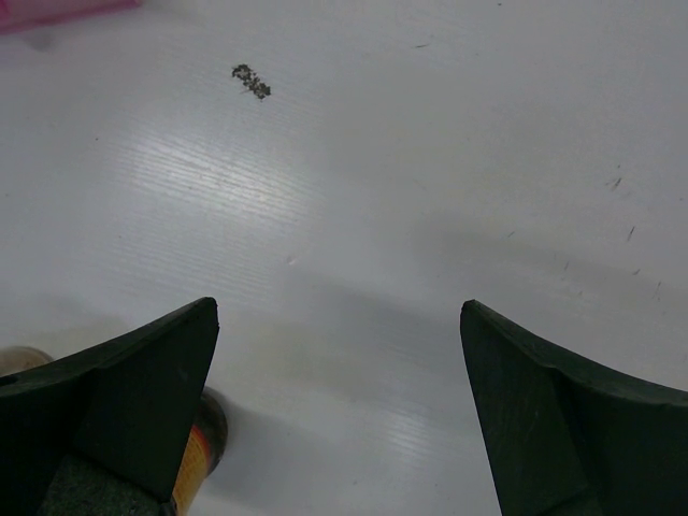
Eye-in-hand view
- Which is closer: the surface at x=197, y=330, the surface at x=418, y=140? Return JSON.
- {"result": "surface at x=197, y=330"}
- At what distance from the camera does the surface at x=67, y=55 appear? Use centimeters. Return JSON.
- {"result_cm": 27.4}
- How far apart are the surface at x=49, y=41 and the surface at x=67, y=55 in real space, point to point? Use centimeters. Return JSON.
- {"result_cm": 1.3}
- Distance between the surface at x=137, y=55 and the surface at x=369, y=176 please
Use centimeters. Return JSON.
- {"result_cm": 17.3}
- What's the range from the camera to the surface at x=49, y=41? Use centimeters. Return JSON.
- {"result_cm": 27.3}
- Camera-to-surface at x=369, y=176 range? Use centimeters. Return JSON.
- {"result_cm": 28.7}
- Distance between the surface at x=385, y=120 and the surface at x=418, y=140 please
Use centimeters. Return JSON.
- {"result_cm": 2.6}
